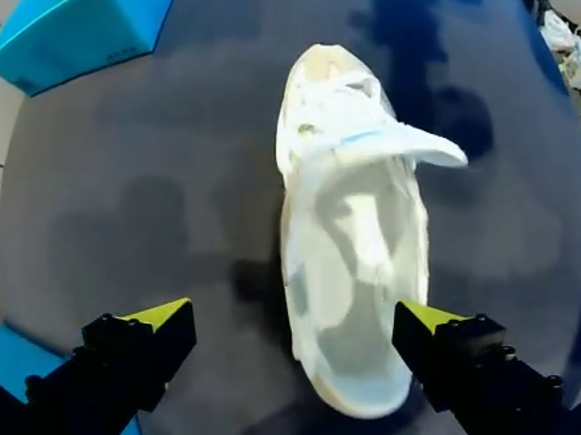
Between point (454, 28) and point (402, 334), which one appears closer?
point (402, 334)

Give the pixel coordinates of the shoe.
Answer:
(352, 257)

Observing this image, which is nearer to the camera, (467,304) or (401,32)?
(467,304)

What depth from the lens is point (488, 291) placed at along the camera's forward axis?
0.745 ft

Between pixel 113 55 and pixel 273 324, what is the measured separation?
0.388 meters

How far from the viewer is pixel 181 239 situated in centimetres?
25.6

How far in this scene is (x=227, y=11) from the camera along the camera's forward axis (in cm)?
29.4

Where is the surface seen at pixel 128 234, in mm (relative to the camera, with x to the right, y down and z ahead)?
(-171, 20, 260)

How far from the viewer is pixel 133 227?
26.0 centimetres

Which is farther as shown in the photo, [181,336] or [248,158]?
[248,158]

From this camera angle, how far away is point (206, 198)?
0.851ft

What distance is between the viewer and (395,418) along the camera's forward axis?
0.710 feet

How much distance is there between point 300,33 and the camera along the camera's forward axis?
0.918 ft

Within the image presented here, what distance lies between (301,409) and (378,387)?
0.455 feet

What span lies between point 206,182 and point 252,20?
218 millimetres

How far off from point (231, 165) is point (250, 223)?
60 millimetres

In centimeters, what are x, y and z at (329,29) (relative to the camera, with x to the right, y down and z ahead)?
(4.6, -22.3, 27.9)

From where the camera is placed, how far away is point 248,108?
0.270 m
